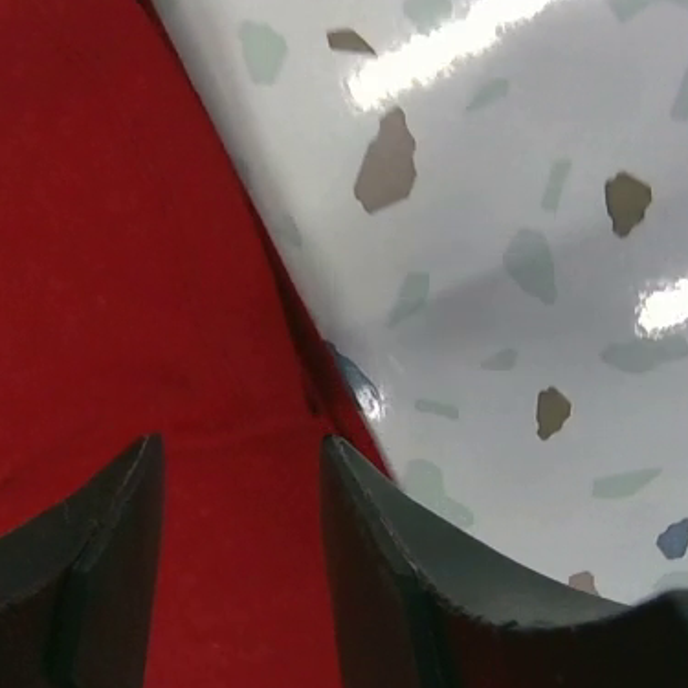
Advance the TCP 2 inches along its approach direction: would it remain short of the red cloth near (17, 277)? Yep
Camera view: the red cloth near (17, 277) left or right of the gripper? left
